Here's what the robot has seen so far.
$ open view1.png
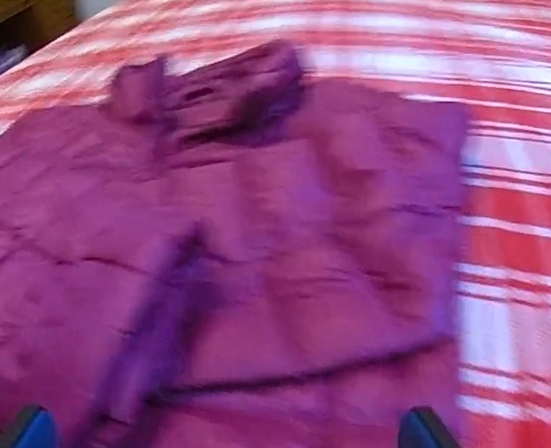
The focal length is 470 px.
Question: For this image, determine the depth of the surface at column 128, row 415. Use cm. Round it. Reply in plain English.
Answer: Its depth is about 16 cm.

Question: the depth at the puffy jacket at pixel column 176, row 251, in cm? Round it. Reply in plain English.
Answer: I'd say 20 cm.

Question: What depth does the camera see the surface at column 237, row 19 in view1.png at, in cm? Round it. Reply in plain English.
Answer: 69 cm or so.

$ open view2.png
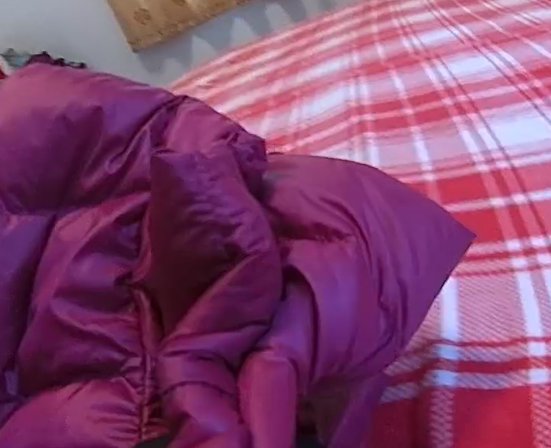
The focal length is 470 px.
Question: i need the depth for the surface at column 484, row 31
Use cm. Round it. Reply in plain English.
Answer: It's about 53 cm away.

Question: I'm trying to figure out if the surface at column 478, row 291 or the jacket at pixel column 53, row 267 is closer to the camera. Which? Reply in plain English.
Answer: Looks like the jacket at pixel column 53, row 267.

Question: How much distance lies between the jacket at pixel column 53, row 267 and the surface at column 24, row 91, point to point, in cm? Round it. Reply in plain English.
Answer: Straight line: 8 cm.

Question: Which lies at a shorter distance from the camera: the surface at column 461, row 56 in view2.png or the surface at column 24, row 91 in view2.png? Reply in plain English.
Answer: It looks like the surface at column 24, row 91 in view2.png is nearer.

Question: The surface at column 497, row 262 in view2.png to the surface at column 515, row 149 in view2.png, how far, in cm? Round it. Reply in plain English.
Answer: It comes to 11 cm.

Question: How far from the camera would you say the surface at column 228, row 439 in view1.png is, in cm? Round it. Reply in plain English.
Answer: 15 cm from the camera.

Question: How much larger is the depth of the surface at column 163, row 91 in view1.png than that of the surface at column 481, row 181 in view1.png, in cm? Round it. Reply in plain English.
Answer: I'd say 8 cm.

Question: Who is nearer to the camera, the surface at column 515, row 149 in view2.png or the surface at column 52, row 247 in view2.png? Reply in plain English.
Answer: The surface at column 52, row 247 in view2.png is nearer.

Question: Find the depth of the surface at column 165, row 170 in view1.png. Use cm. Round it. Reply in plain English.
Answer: I'd estimate 31 cm.

